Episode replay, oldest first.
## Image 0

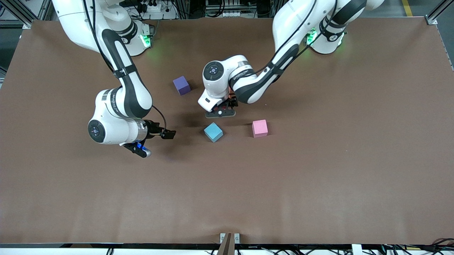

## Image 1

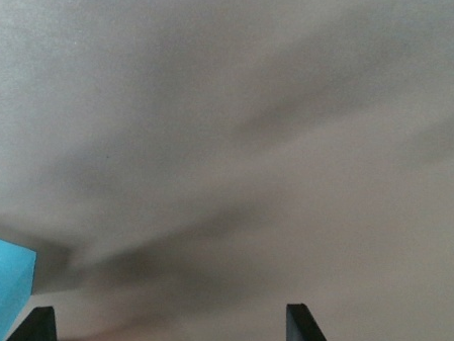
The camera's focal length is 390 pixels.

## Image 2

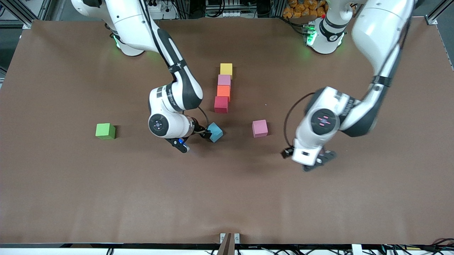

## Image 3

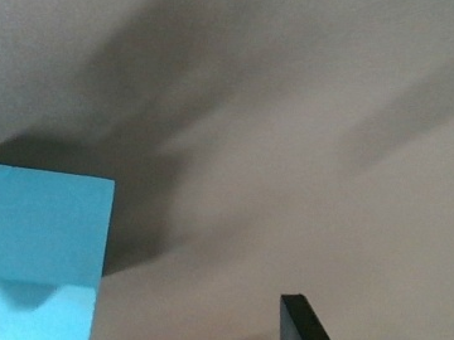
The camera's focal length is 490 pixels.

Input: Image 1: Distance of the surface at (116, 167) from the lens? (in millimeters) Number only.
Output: 239
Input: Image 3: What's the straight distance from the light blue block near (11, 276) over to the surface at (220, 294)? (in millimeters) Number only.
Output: 116
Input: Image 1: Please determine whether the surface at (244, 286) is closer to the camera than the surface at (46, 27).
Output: No
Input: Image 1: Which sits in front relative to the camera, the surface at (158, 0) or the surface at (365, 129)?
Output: surface at (158, 0)
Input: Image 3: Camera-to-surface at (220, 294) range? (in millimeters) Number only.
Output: 243
